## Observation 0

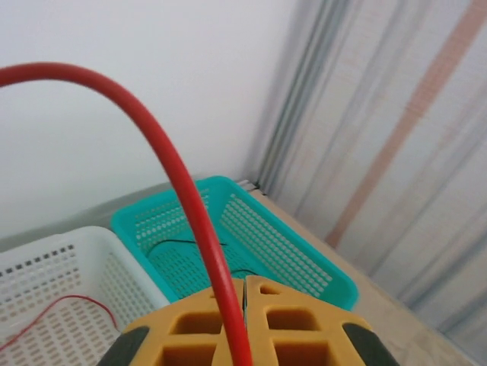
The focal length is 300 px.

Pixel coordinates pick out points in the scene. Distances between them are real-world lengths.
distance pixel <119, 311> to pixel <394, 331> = 19.6 in
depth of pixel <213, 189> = 24.4 in
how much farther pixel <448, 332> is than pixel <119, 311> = 8.1 in
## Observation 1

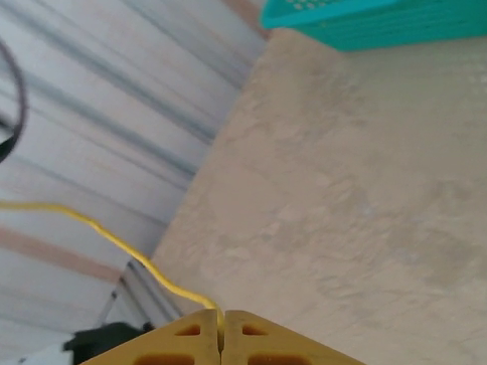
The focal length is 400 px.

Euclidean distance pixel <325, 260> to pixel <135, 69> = 17.0 in
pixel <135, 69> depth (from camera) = 24.7 in
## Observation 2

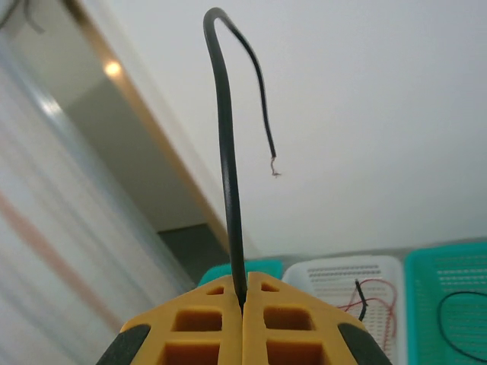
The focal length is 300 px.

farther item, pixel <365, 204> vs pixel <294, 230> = pixel <294, 230>
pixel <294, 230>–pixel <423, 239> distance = 12.2 in
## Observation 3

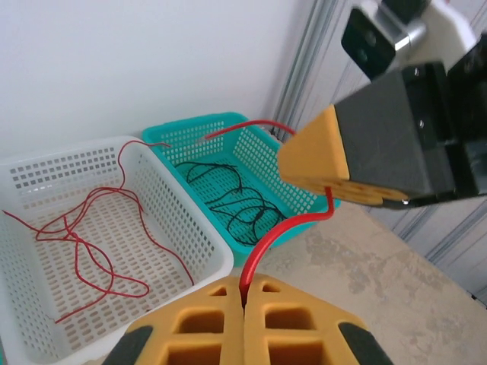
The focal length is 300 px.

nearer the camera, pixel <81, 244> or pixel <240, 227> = pixel <81, 244>
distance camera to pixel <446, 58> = 6.1 in
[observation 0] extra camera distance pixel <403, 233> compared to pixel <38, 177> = 7.6 in
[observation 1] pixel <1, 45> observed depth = 20.7 in
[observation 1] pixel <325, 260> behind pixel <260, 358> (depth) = 12.4 in
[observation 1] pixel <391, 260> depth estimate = 13.3 in
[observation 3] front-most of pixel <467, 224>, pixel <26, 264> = pixel <26, 264>
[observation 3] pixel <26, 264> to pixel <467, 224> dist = 32.4 in
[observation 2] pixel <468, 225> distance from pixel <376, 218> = 7.0 in
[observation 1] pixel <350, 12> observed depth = 13.9 in
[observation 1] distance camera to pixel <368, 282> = 13.5 in
